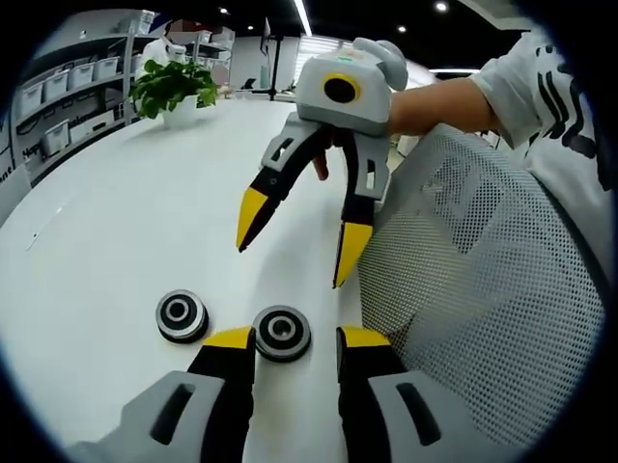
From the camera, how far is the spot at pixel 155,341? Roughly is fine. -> Roughly 0.12 metres.
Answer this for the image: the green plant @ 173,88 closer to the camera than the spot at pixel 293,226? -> No.
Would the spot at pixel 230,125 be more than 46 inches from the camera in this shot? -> No.
